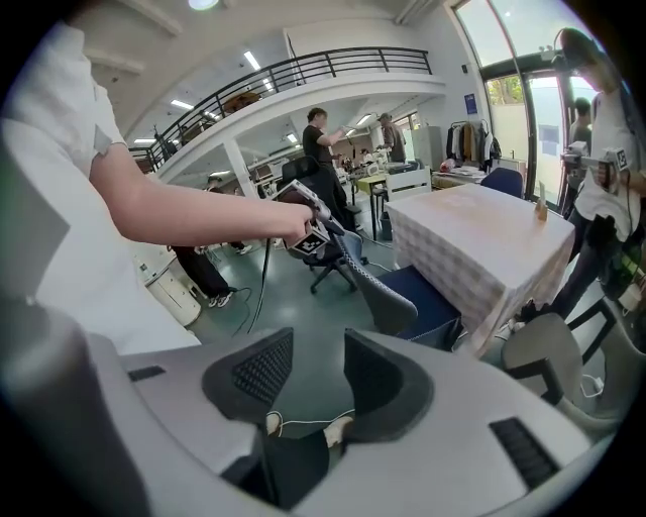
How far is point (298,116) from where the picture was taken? about 295.9 centimeters
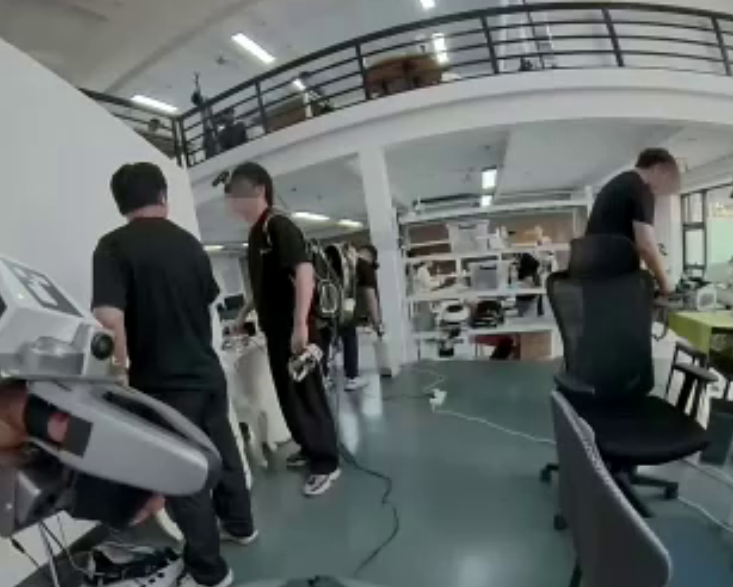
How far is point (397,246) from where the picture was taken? about 392.4 centimeters
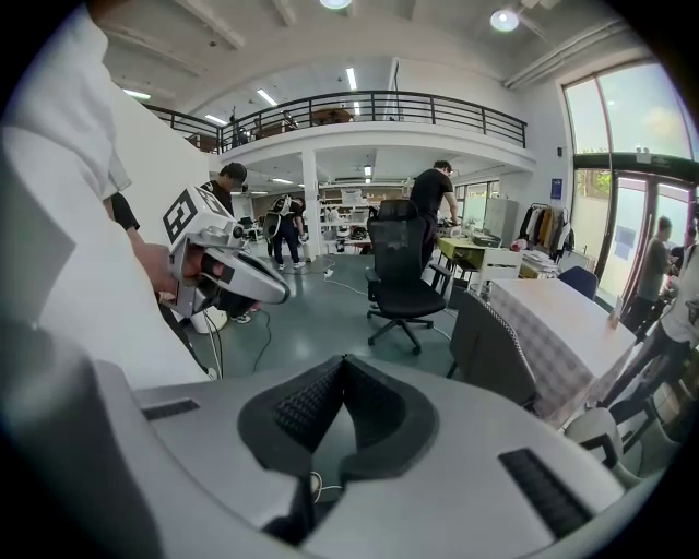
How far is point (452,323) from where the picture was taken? about 150.2 centimeters
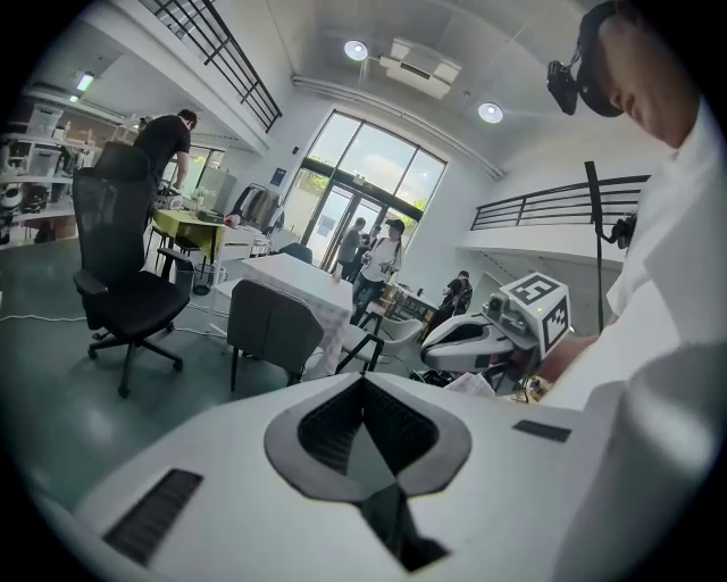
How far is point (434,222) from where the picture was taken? about 406.5 centimeters
